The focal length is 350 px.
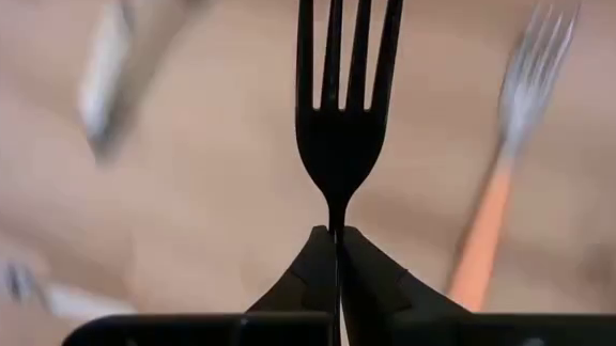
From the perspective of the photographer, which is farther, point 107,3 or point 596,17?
point 107,3

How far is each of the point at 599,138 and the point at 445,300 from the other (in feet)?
0.65

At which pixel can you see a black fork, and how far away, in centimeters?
(348, 137), 10.3 centimeters

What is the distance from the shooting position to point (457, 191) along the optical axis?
0.21 metres

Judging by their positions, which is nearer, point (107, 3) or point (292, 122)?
point (292, 122)

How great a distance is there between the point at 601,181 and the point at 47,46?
1.366 feet

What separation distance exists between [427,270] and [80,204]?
0.902 feet

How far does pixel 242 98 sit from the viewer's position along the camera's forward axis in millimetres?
249

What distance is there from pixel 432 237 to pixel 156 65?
0.24 metres

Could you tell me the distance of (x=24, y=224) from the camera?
0.983 ft

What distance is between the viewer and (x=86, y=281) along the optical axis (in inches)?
11.13

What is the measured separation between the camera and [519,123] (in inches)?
8.09

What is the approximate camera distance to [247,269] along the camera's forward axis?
0.812ft

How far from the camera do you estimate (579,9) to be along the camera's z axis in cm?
19.9

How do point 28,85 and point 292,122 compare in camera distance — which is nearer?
point 292,122

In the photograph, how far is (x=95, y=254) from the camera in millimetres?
280

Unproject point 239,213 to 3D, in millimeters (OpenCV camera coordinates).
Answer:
(-50, 29, 249)

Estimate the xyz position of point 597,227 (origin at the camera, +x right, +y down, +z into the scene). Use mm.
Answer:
(165, 31, 195)
